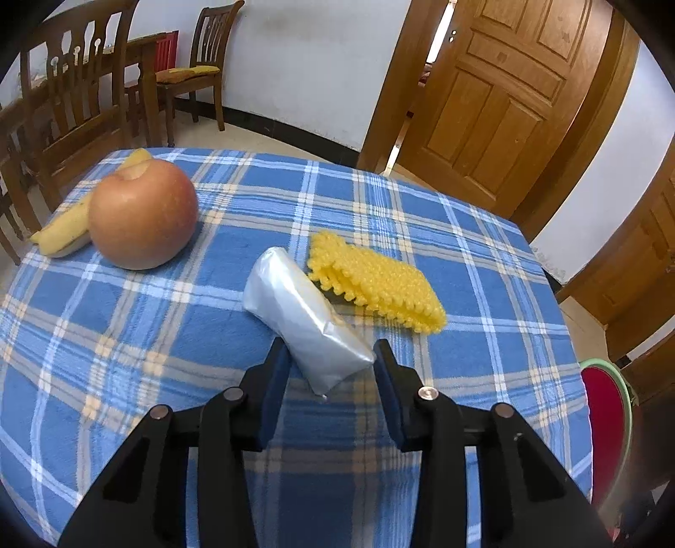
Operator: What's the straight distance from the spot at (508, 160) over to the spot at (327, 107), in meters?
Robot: Close to 0.992 m.
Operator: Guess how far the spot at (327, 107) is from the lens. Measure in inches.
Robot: I'd say 44.3 in.
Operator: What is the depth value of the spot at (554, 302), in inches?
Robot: The depth is 8.8 in.
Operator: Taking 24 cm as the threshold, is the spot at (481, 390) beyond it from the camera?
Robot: no
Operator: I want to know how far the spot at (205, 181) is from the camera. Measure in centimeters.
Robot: Depth: 20.0 cm.
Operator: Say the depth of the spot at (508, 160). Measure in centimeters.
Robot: Around 103.0 cm.
